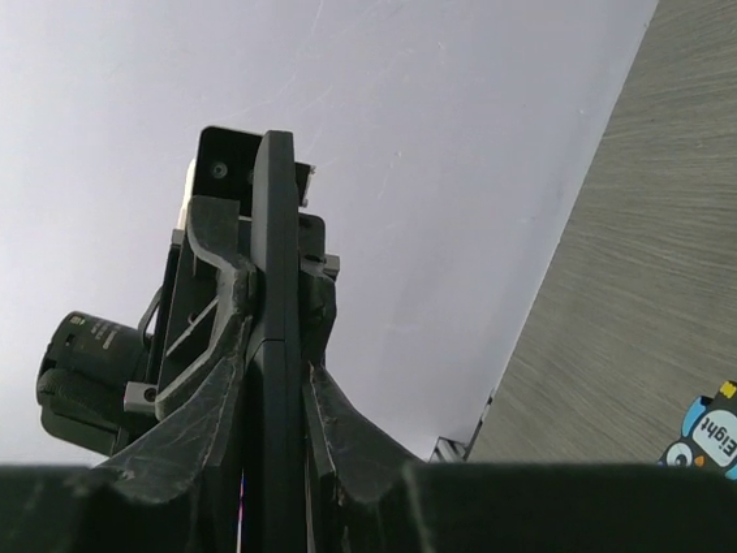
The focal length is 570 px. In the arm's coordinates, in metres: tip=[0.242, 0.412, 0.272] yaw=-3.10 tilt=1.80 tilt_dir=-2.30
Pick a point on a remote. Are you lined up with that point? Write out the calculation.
Remote: pixel (275, 299)
Spot straight below the gripper: right of the image
Error right in the image ≈ 0.020 m (as if seen from straight overhead; perspective puts the point's pixel left of the landing spot)
Error up in the image ≈ -0.005 m
Image right, in the arm's axes = (cos(yaw), sin(yaw)) = (cos(-3.10), sin(-3.10)) = (-0.999, -0.042)
Image up, in the arm's axes = (-sin(yaw), cos(yaw)) = (0.042, -0.999)
Move = error right × image right + error up × image up = 0.020 × (-0.999, -0.042) + (-0.005) × (0.042, -0.999) = (-0.020, 0.004) m
Target = tip + move = (0.242, 0.412) + (-0.020, 0.004) = (0.222, 0.416) m
Length of the move = √((-0.020)² + 0.004²) = 0.02040 m
Lined up (within 0.02 m)? 0.02040 ≥ 0.02, so no
